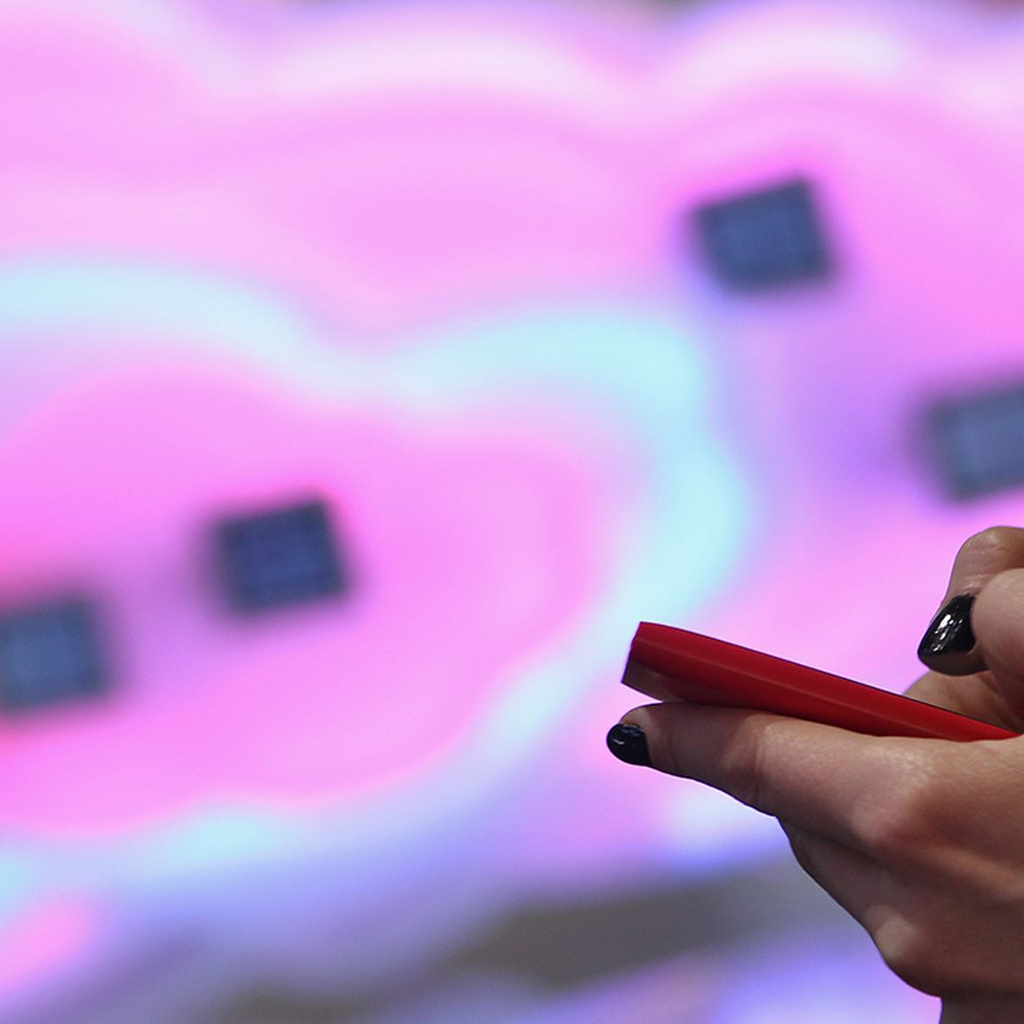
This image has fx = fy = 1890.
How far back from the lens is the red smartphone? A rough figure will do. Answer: 504 mm.
